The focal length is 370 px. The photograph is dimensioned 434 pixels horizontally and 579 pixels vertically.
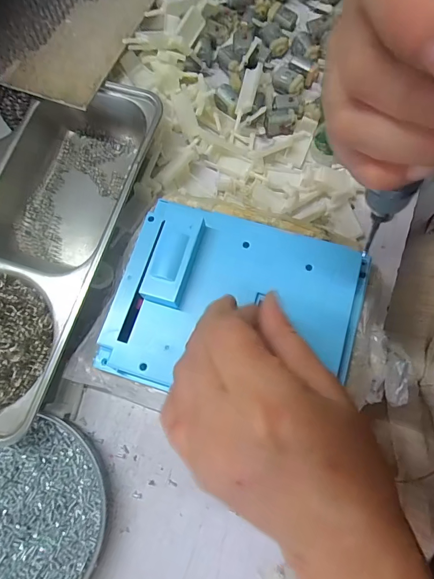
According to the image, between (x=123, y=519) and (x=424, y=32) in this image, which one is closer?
(x=424, y=32)

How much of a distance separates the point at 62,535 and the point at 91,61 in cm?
36.3

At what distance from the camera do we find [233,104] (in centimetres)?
32.9

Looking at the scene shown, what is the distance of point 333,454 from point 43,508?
222 millimetres

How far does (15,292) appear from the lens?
0.883ft

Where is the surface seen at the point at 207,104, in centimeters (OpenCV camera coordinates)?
(-0.9, -16.0, 31.9)

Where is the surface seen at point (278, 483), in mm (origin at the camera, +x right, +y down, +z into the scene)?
(24, 74, 141)

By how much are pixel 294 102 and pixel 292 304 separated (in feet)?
0.655

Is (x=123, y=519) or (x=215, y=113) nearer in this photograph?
(x=123, y=519)

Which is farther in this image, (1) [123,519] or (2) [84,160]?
(2) [84,160]

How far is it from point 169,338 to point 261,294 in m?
0.066

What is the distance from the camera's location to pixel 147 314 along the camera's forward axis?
0.241m

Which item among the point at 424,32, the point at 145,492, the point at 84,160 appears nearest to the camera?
the point at 424,32

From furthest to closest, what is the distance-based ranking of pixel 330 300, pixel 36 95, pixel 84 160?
pixel 84 160 → pixel 36 95 → pixel 330 300

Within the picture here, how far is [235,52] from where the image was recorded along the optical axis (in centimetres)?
33.3

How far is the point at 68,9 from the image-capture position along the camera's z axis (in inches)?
12.88

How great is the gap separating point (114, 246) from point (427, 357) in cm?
30.2

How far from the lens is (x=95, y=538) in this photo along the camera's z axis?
0.248 m

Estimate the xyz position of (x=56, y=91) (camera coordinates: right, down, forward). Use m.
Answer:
(-0.130, -0.161, 0.299)

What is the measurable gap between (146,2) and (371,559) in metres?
0.425

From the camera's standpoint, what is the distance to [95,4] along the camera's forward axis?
32.9 centimetres

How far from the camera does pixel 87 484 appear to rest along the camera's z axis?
26.0 centimetres

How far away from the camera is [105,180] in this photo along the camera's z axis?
0.323 meters
